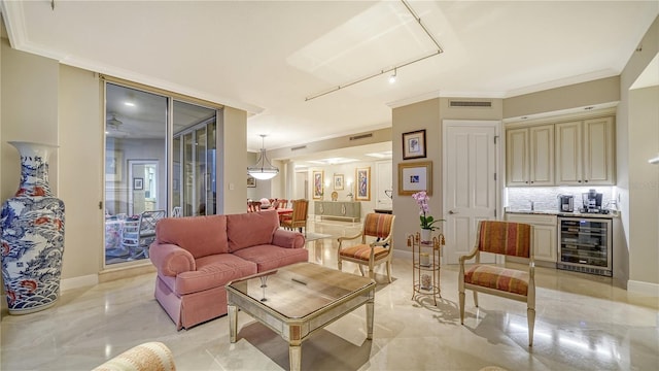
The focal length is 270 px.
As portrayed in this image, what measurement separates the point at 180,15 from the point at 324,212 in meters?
8.88

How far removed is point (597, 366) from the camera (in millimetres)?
1844

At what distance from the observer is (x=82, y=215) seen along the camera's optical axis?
3311 millimetres

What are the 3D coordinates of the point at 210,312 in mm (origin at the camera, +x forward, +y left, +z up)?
(2402, 1065, -1139)

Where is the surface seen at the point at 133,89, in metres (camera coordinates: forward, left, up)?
(3.81, 2.79, 1.37)

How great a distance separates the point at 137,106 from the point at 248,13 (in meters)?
2.67

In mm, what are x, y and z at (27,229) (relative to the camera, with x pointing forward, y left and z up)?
(2523, 2844, -412)

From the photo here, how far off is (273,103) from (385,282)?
3.48 meters

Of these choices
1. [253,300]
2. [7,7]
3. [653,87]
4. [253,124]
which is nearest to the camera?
[253,300]

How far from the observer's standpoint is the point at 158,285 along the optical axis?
2803 millimetres

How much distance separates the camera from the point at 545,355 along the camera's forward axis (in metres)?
1.96

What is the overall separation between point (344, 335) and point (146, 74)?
3980 millimetres

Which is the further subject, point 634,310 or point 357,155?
point 357,155

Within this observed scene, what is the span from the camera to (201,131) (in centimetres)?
483

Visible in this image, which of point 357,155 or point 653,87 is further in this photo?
point 357,155

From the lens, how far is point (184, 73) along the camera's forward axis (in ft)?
11.7

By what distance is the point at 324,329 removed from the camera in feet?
7.58

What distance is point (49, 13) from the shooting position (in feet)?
7.84

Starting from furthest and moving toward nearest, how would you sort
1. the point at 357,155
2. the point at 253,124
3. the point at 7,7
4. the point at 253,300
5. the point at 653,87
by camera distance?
the point at 357,155
the point at 253,124
the point at 653,87
the point at 7,7
the point at 253,300

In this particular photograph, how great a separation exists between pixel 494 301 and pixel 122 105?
5.38 m

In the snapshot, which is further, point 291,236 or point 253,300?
point 291,236

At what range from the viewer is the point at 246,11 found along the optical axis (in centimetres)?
236

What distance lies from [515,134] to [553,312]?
2.99m
